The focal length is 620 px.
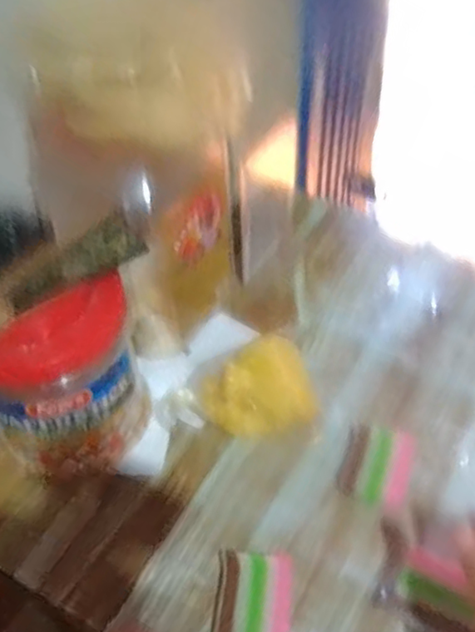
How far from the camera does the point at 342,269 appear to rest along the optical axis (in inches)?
29.85

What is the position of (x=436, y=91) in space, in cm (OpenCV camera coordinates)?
(76.6, -84.4, 245.9)

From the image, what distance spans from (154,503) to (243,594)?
0.123 metres

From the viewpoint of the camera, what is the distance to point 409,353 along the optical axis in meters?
0.665

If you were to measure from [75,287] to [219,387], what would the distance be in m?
0.172

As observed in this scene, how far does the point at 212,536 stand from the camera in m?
0.521

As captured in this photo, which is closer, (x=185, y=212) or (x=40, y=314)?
(x=40, y=314)

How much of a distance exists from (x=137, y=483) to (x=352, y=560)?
0.670 feet

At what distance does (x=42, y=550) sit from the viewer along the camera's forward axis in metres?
0.514

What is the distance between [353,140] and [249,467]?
751 mm

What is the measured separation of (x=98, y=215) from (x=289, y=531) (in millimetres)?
305

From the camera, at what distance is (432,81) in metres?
2.429

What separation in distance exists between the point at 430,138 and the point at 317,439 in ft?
7.358

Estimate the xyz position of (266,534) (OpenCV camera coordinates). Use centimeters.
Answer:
(2.5, 19.2, 52.2)

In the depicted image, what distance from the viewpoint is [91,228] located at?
19.51 inches

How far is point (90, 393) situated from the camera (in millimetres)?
509

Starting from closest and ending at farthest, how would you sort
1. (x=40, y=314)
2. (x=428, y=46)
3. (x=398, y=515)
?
1. (x=40, y=314)
2. (x=398, y=515)
3. (x=428, y=46)

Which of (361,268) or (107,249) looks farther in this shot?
(361,268)

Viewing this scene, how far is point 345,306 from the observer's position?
2.355ft

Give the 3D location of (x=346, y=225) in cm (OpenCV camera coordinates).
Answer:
(14.3, -11.4, 81.9)

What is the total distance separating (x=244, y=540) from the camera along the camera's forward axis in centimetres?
51.8

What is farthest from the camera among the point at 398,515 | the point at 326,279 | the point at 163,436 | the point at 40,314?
the point at 326,279

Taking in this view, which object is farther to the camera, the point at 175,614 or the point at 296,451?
the point at 296,451
